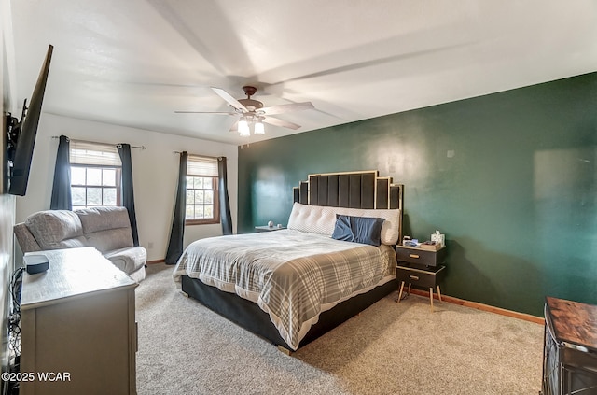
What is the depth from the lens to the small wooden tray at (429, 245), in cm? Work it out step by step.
Opposite edges: (418, 245), (442, 247)
True span across the view ≈ 28.9 cm
Apparent span = sqrt((442 - 418)^2 + (247 - 245)^2) = 24 px
Focal length ≈ 270 px
Distance from the camera = focal length * true span / apparent span = 270 * 28.9 / 24 = 325.1 cm
